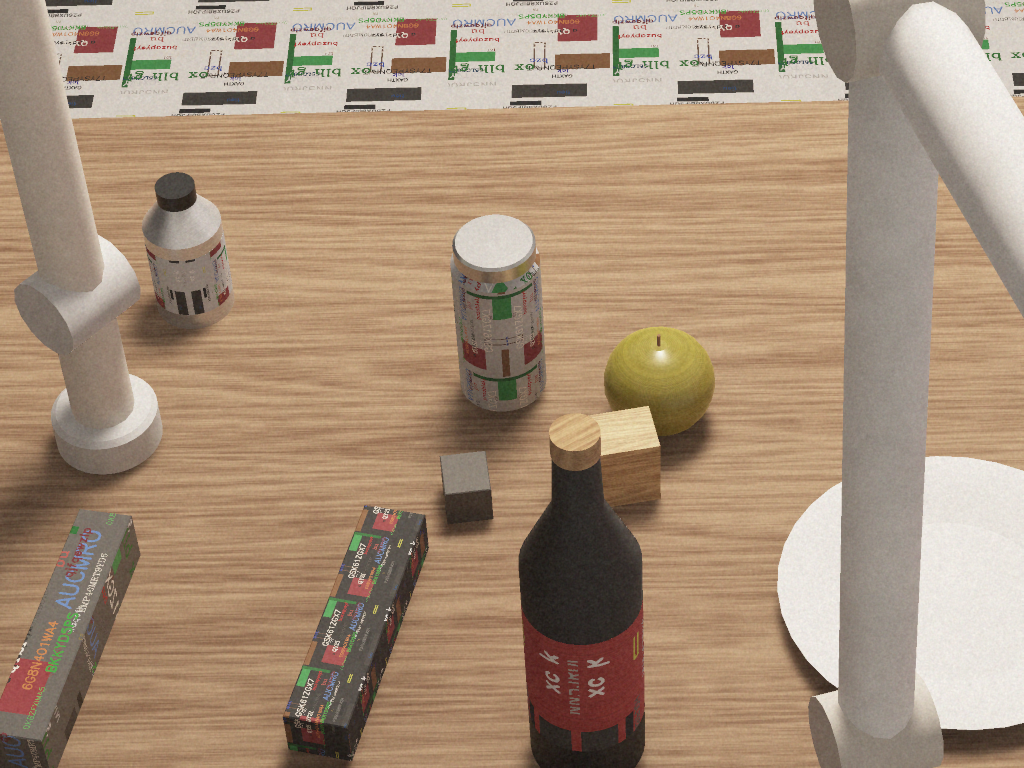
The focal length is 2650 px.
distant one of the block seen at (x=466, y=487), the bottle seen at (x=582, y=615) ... the block
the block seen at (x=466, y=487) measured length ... 0.05 m
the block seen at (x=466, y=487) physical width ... 0.03 m
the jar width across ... 0.06 m
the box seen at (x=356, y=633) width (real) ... 0.05 m
